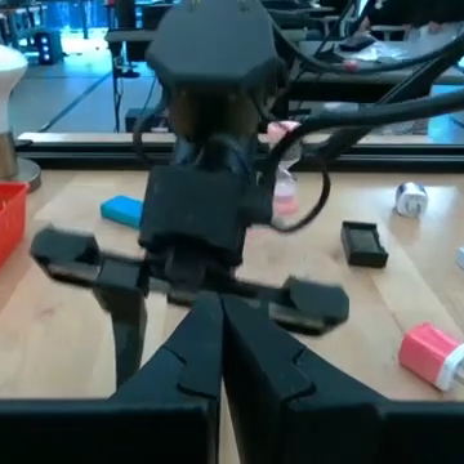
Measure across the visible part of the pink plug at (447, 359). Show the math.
True size ≈ 3.2 cm
Endpoints: (434, 385), (457, 342)
Size in the image = √((457 - 434)² + (385 - 342)²) = 49 px
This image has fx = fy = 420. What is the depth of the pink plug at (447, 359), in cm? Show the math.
Depth = focal length · true size / size in the image = 420 · 3.2 / 49 = 27.4 cm
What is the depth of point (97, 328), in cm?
33.4
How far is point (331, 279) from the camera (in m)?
0.38
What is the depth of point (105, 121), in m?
3.20
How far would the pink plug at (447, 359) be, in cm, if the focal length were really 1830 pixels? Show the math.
Depth = focal length · true size / size in the image = 1830 · 3.2 / 49 = 119.5 cm
